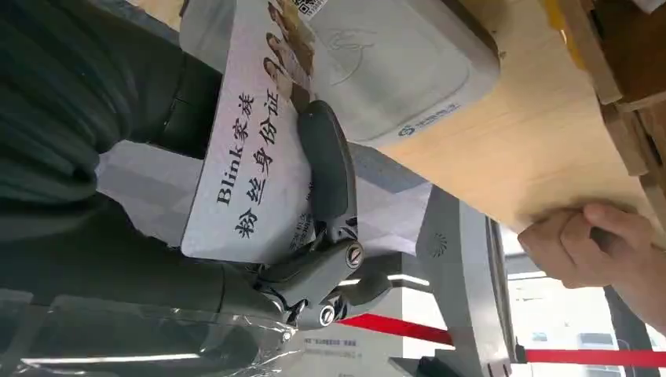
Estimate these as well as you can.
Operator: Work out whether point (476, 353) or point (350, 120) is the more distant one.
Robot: point (476, 353)
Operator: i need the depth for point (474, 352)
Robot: ~111.3 centimetres
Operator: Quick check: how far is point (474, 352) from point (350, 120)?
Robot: ~118.9 centimetres
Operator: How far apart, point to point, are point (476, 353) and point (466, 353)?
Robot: ~3.2 centimetres
